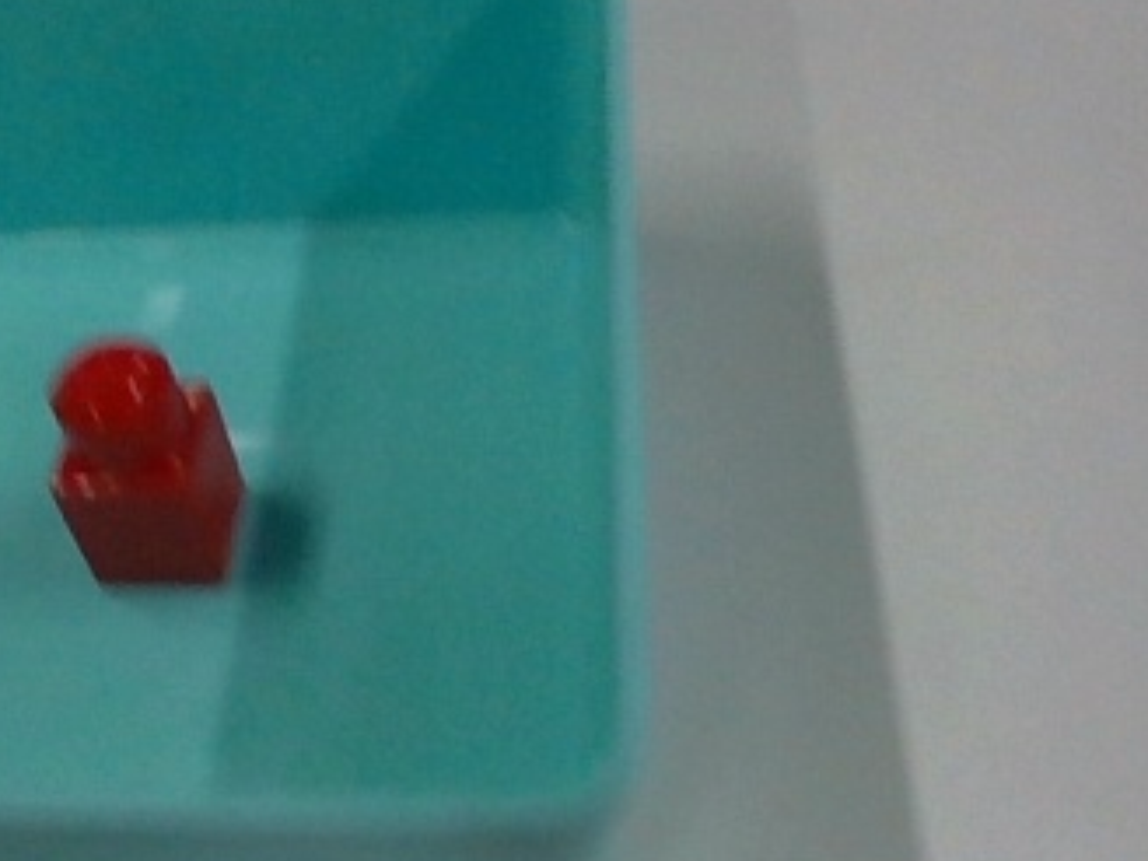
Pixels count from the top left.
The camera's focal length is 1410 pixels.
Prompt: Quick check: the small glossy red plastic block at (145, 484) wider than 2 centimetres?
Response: Yes

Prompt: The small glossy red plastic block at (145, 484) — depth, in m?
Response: 0.298

